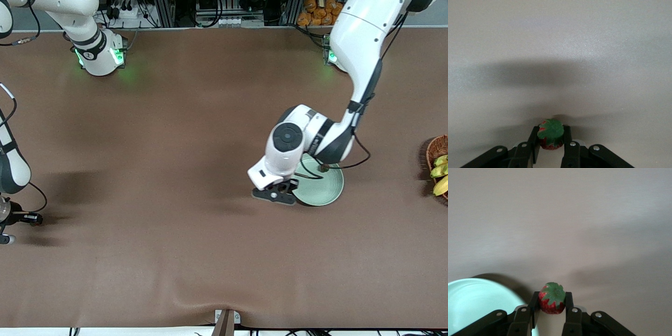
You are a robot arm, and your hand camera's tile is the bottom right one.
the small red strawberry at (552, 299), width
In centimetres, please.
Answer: Looks like 2.7 centimetres.
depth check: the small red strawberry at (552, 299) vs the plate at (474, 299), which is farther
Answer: The plate, it's more distant.
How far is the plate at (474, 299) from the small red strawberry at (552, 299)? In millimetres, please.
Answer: Straight line: 176 millimetres.
